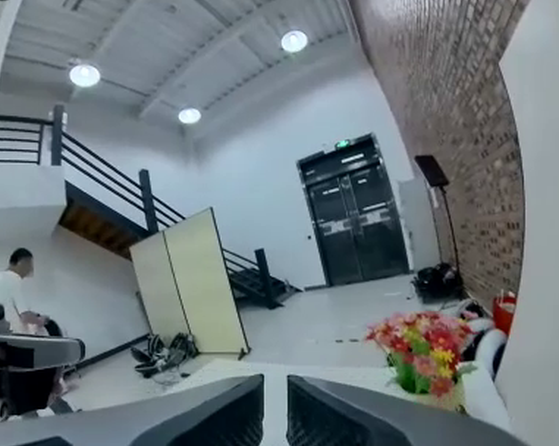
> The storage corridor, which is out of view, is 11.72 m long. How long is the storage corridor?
The storage corridor is 11.72 m long.
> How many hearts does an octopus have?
Three hearts.
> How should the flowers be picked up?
Gently, by the container's base.
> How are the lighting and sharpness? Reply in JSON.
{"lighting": "bright, from ceiling lamps", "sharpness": "somewhat soft"}
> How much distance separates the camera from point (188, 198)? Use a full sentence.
Measured from the camera, point (188, 198) is 6.02 m away.
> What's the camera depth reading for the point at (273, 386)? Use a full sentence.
The z-distance from the camera to the point at (273, 386) is 0.45 m.
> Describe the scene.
This is a tall indoor space with white walls, a brick wall on the right and a dark staircase on the left. Dark double doors stand at the back, and a pale folding panel stands near the stairs. A bunch of colorful flowers sits in the foreground, and a person is at the left edge.
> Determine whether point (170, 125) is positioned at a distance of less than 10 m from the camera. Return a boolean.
true
